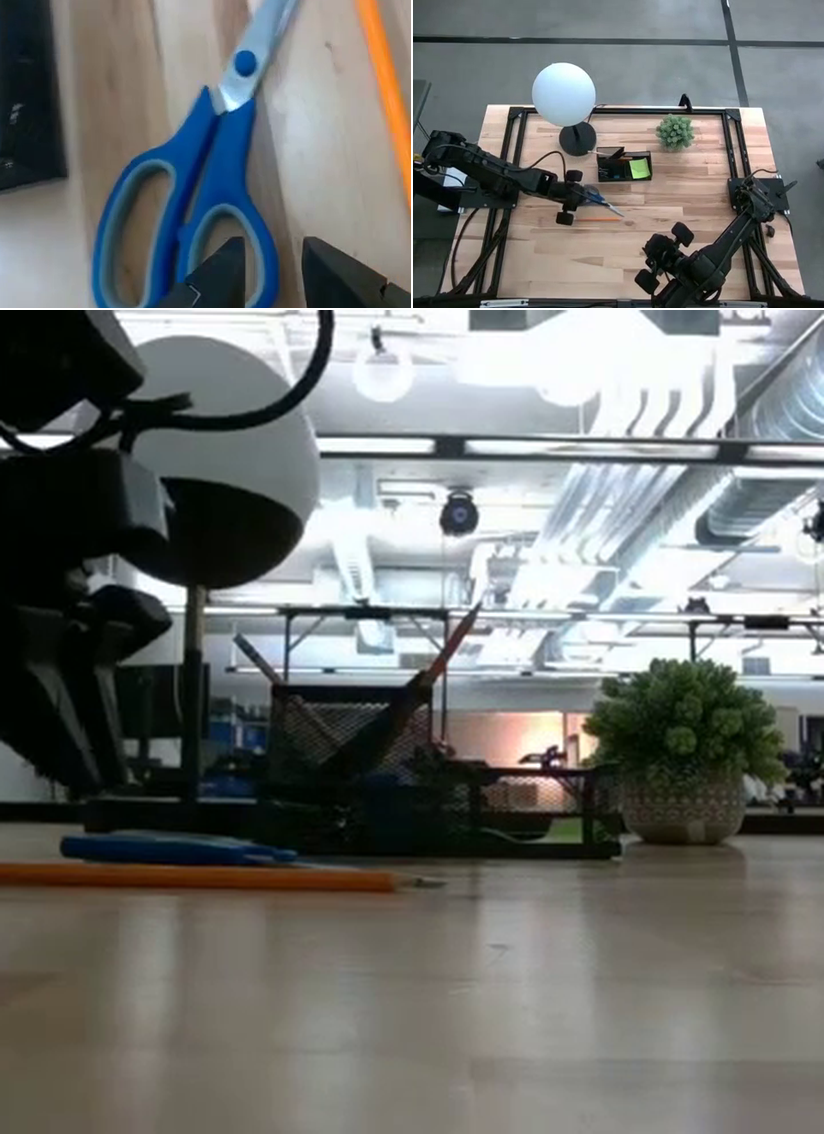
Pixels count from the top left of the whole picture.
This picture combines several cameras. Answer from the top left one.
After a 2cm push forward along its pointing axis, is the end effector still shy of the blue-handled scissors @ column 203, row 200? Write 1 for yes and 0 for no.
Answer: 1
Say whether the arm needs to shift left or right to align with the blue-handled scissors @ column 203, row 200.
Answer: left
